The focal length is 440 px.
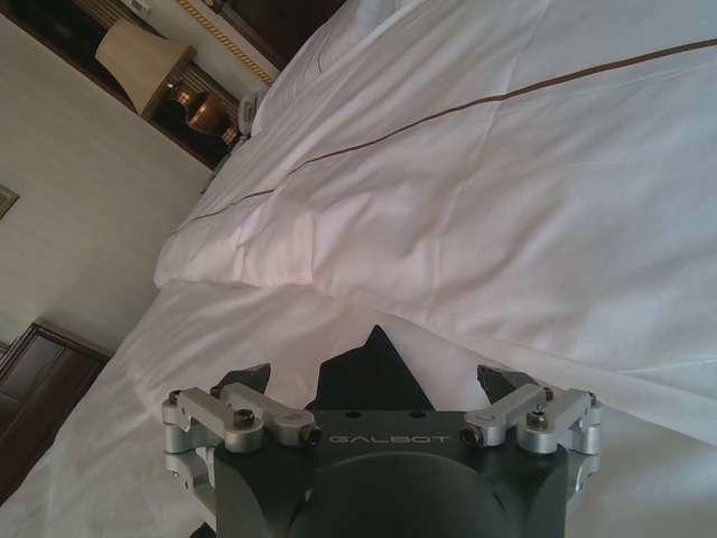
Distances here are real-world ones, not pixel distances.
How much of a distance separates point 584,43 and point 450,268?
0.570 feet

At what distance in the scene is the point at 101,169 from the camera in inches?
123.91

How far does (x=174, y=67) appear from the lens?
2070 millimetres

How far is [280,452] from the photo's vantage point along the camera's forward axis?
116 millimetres

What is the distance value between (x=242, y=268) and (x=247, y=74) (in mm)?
1792

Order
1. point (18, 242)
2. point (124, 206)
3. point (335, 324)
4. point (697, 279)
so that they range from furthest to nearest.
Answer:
point (124, 206), point (18, 242), point (335, 324), point (697, 279)

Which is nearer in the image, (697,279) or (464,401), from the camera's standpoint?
(697,279)

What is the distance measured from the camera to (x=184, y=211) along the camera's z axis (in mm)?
3423

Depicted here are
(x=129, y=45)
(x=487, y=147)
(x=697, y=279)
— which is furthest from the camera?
(x=129, y=45)

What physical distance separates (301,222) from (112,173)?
325.8cm

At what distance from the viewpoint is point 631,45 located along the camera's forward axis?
259mm

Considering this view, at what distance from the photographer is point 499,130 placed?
312 mm

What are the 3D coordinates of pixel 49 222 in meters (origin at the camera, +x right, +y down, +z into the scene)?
(-2.077, -0.340, 2.976)

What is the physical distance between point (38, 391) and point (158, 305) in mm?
1824

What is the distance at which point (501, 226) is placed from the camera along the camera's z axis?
0.891ft

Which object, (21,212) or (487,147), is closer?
(487,147)

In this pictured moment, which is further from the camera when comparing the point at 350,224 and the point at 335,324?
the point at 335,324

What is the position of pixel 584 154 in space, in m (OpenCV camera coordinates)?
(0.130, -0.067, 0.246)

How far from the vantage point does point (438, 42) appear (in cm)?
46.6

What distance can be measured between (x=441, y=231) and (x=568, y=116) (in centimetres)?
10.7

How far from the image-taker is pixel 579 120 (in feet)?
0.853

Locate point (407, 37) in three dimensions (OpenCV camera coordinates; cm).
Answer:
(7.2, -31.2, 58.0)

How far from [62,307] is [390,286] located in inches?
131.92
